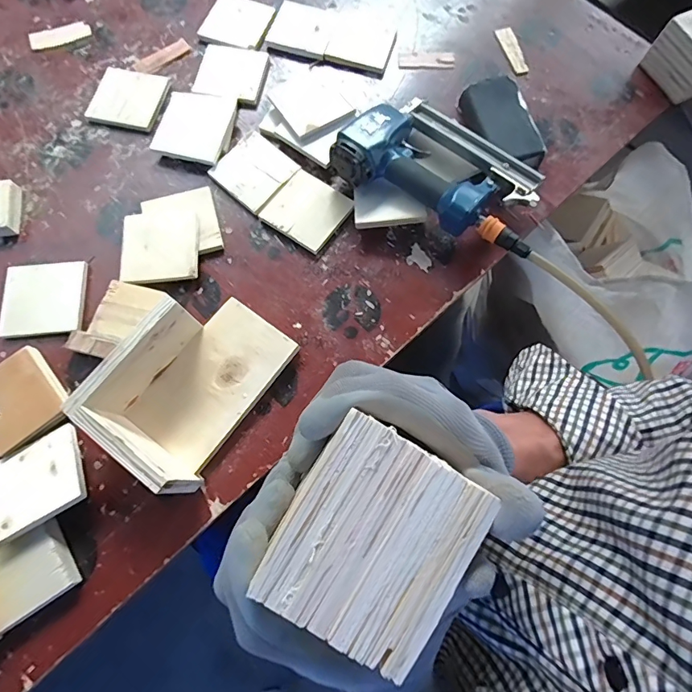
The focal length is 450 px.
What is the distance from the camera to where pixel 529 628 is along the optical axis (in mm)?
238

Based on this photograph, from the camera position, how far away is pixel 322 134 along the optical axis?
587 millimetres

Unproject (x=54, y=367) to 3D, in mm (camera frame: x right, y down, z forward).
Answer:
(-334, 24, 535)

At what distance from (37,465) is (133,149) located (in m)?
0.409

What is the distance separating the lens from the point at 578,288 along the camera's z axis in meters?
0.492

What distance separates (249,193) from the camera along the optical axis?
585 millimetres

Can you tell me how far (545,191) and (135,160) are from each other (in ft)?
1.823

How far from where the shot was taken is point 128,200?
59.2 centimetres

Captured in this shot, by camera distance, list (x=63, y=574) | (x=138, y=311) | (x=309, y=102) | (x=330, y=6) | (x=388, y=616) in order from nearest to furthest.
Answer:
(x=388, y=616) → (x=63, y=574) → (x=138, y=311) → (x=309, y=102) → (x=330, y=6)

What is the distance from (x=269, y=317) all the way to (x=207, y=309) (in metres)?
0.077

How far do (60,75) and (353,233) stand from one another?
1.575 ft

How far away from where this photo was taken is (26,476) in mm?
482

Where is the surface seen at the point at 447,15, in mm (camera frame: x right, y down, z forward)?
(160, -516, 678)

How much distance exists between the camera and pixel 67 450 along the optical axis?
491 mm

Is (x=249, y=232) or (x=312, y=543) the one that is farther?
(x=249, y=232)

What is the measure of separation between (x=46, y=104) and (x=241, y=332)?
44.9 centimetres

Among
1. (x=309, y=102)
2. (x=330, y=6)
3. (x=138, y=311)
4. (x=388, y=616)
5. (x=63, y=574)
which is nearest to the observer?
(x=388, y=616)

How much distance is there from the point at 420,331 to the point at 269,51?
1.567 ft

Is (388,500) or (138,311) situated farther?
(138,311)

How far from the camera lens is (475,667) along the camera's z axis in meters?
0.284

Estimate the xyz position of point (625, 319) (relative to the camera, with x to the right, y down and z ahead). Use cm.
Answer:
(37.9, -3.7, 58.7)

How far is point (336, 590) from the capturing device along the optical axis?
0.199 meters

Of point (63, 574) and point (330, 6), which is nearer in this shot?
point (63, 574)
